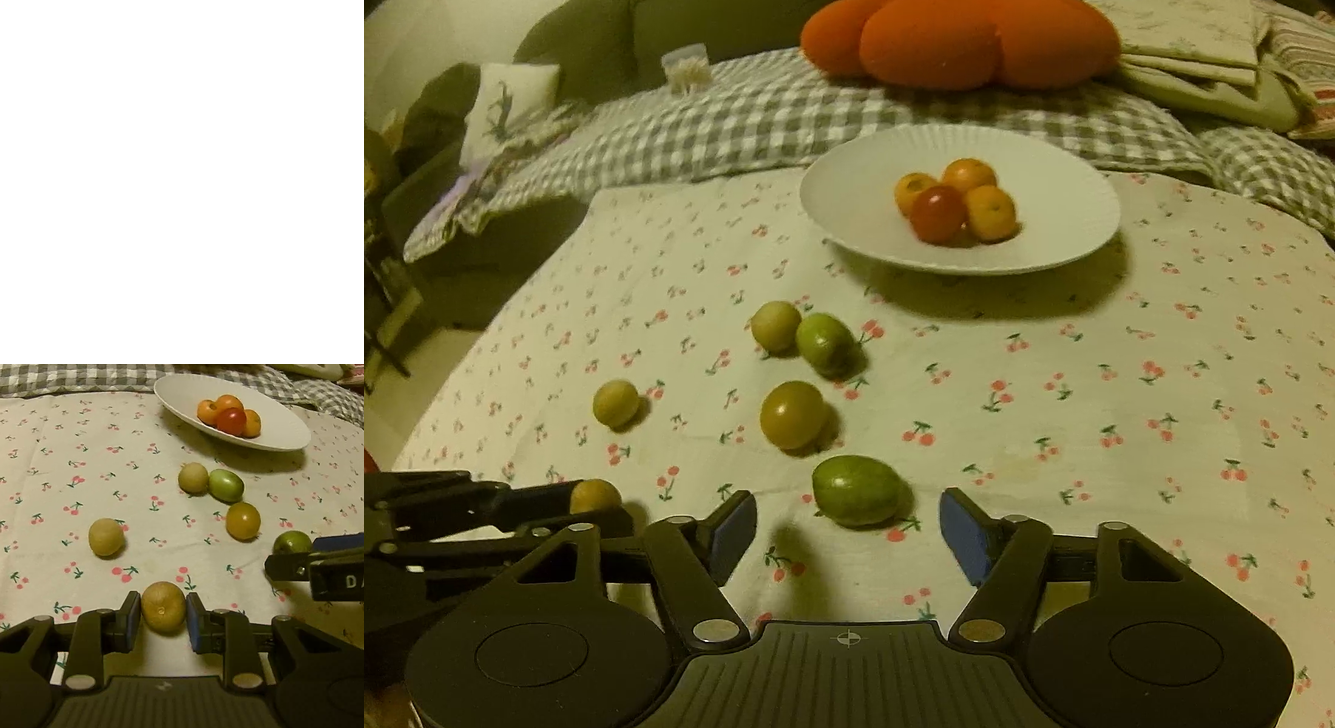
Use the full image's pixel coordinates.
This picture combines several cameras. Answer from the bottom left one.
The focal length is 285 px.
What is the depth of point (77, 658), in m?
0.071
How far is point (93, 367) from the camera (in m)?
0.370
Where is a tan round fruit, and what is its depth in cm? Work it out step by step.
Pixel: (162, 608)
Endpoints: (163, 581), (163, 634)
Size in pixels = 634 - 581 = 53 px
Physical size ≈ 2.9 cm
Depth = focal length × physical size / size in pixels = 285 × 2.9 / 53 = 15.6 cm
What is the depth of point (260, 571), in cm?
20.4
